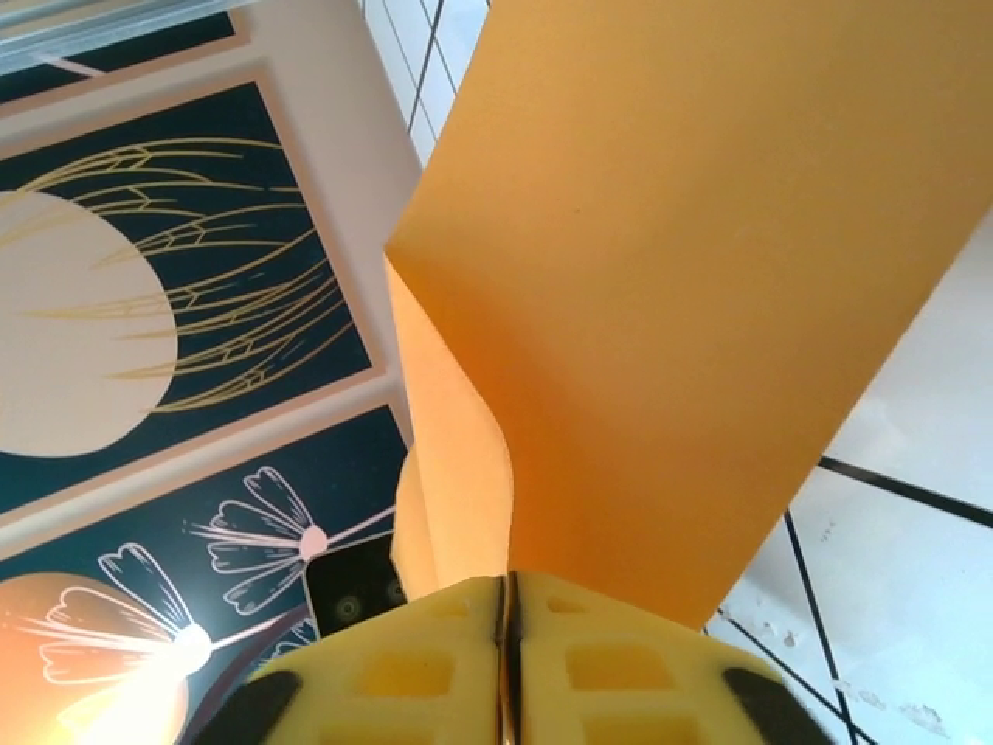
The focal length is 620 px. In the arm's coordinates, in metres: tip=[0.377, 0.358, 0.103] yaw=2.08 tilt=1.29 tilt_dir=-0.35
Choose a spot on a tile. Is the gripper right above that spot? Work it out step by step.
Tile: at (919, 427)
Where the gripper would land: (976, 404)
Gap right in the picture ≈ -0.002 m
Gap up in the picture ≈ -0.015 m
Picture right, in the arm's axes = (cos(yaw), sin(yaw)) = (cos(2.08), sin(2.08)) = (-0.487, 0.873)
Picture up, in the arm's axes = (-sin(yaw), cos(yaw)) = (-0.873, -0.487)
Move = gap right * picture right + gap up * picture up = -0.002 * (-0.487, 0.873) + (-0.015) * (-0.873, -0.487) = (0.014, 0.006) m
New position = tip + move = (0.377, 0.358) + (0.014, 0.006) = (0.391, 0.364) m
Length of the move = sqrt(0.014^2 + 0.006^2) = 0.015 m
Lined up (within 0.02 m)? 0.015 < 0.02, so yes
